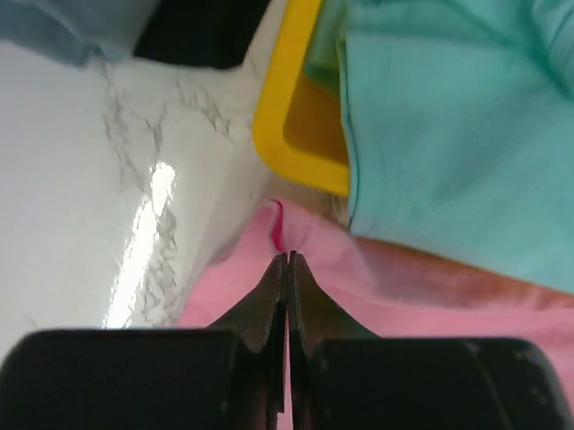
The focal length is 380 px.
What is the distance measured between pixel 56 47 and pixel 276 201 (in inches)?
4.90

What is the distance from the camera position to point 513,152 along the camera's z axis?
15.5cm

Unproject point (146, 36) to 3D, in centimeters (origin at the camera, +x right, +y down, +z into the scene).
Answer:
(-6.5, -8.3, 17.5)

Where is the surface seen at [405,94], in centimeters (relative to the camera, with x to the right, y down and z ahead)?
(5.0, -5.1, 15.9)

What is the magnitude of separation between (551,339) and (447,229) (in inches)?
6.71

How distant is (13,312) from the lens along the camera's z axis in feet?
0.68

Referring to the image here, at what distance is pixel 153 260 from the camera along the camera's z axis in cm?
21.2

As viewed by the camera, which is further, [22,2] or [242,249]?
[242,249]

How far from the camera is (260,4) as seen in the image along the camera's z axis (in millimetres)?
187

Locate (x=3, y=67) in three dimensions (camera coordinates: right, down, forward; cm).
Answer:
(-13.9, -7.3, 18.6)

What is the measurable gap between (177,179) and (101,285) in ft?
0.24

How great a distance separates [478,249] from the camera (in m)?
0.17

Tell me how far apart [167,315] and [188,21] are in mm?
156

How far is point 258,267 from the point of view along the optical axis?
0.716 feet

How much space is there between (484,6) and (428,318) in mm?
180

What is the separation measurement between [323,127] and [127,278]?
0.14 metres

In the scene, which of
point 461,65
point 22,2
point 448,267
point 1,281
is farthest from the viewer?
point 448,267

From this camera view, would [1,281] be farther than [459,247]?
Yes

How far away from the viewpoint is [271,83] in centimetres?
14.5

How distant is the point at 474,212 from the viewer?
0.517 feet

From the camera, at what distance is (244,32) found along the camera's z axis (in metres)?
0.19

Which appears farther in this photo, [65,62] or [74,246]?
[74,246]

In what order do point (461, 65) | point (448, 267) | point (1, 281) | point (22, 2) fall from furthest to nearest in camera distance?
point (448, 267) > point (1, 281) > point (461, 65) > point (22, 2)
